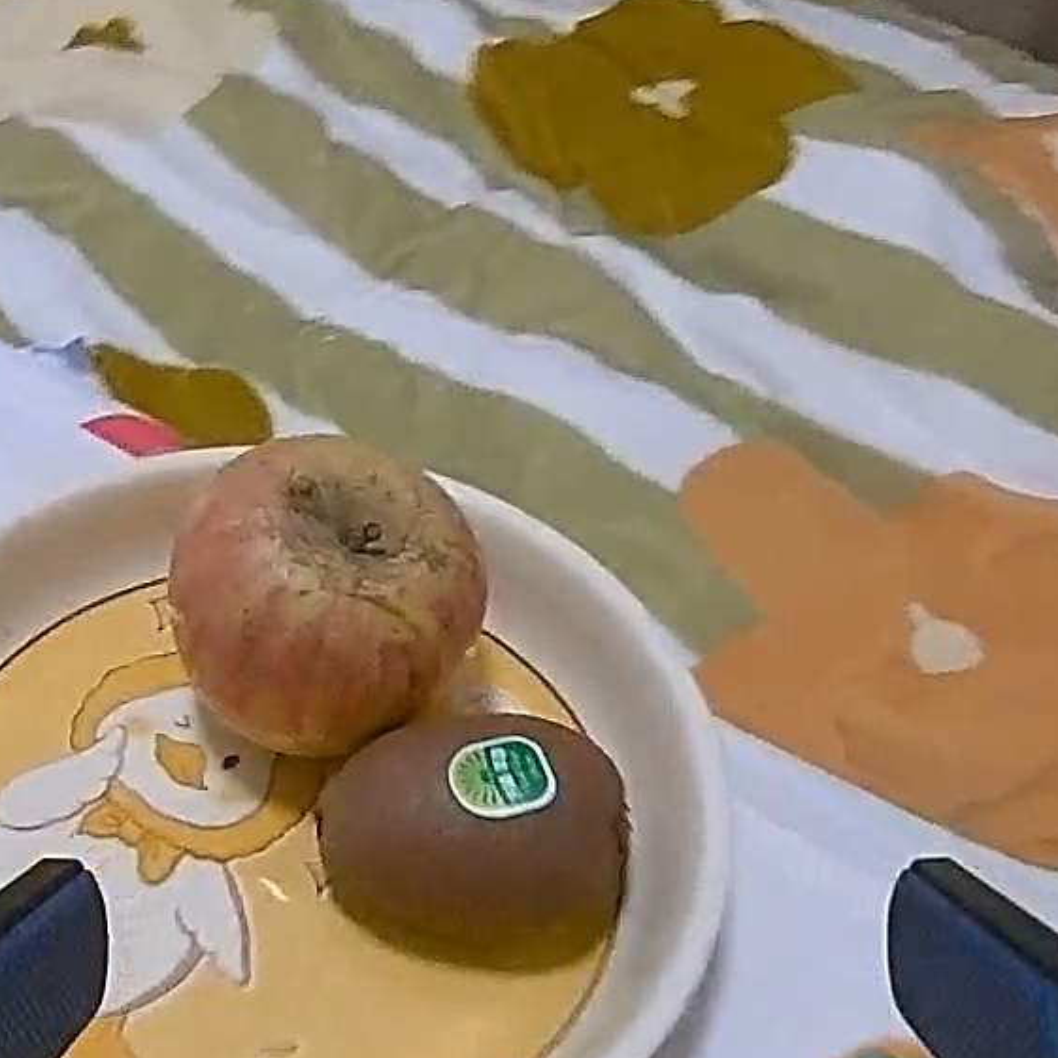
> Which side of the frame should the arm head for if it wants to avoid the apple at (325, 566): right or left?
Right
> In normalised coordinates running from -1 at the left edge to +1 at the right edge, is the apple's horizontal coordinate positive or negative?
Negative
